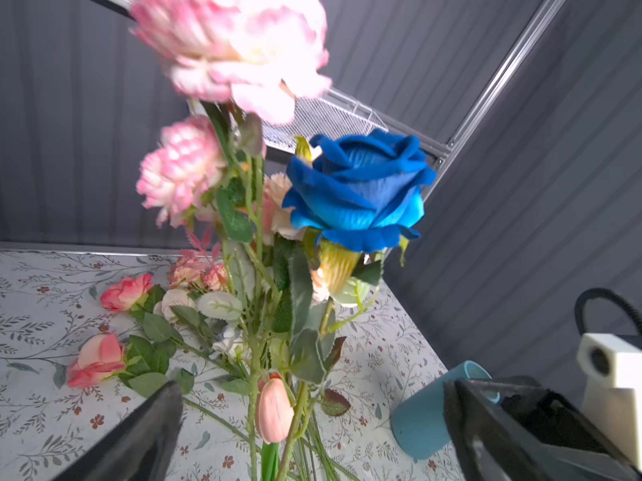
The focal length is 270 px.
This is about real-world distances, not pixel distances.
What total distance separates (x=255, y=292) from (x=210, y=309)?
0.031 m

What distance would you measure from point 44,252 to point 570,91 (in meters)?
1.211

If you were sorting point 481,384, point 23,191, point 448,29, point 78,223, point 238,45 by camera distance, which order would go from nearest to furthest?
1. point 238,45
2. point 481,384
3. point 23,191
4. point 78,223
5. point 448,29

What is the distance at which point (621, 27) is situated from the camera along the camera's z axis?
603 millimetres

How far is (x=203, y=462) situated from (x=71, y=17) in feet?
2.117

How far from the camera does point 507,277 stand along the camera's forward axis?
750mm

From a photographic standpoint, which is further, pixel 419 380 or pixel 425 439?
pixel 419 380

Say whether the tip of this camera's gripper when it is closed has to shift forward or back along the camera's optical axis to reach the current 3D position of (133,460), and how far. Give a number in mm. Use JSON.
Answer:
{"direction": "back", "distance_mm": 26}

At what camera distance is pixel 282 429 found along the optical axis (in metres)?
0.210

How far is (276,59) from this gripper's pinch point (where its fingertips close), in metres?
0.116

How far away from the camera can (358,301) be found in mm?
138

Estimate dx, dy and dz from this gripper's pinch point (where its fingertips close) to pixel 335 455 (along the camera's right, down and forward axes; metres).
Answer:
(0.028, 0.316, 0.396)

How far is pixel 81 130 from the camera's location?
468mm

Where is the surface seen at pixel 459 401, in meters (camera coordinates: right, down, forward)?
(0.044, 0.048, 0.087)

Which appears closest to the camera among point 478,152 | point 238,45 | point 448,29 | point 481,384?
point 238,45

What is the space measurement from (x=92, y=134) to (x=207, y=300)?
50.5 cm

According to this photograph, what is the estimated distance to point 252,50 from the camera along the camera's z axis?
96 millimetres

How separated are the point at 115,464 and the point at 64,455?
0.454m

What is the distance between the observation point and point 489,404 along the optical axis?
0.078 m

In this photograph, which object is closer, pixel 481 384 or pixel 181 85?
pixel 181 85

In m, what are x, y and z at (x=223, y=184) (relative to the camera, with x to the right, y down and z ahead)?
(-0.051, -0.027, 0.140)

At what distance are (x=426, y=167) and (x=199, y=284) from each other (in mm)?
529

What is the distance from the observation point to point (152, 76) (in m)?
0.465

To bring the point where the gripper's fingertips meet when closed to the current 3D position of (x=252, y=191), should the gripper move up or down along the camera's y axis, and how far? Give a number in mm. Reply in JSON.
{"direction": "up", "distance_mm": 77}

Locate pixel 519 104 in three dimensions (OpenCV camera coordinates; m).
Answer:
(0.540, -0.348, 0.749)

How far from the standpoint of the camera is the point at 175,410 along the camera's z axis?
0.088m

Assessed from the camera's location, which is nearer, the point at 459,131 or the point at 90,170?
the point at 90,170
